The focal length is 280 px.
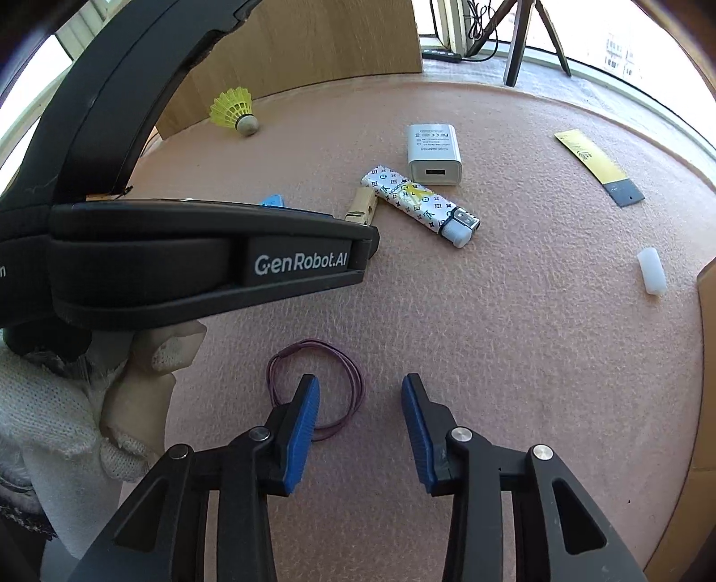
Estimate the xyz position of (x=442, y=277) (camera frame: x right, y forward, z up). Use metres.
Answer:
(0.044, 0.140, 0.017)

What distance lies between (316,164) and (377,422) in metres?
0.195

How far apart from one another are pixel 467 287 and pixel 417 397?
2.62 inches

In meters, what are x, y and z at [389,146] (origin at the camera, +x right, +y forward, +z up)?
(0.024, 0.194, 0.132)

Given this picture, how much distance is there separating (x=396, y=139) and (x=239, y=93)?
0.229 metres

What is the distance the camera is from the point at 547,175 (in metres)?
0.151

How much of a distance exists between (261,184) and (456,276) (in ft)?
0.589

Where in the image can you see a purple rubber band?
(358, 384)

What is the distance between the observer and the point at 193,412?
0.472 ft

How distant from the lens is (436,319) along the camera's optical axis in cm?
13.3

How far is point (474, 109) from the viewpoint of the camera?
0.196 m

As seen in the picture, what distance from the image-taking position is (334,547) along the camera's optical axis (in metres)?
0.099

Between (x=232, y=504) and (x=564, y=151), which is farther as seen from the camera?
(x=564, y=151)

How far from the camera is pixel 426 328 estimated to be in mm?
133

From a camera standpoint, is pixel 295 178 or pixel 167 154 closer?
pixel 295 178

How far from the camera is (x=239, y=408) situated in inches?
5.46

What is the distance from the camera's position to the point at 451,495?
99 millimetres

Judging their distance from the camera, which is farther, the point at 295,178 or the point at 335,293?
the point at 295,178
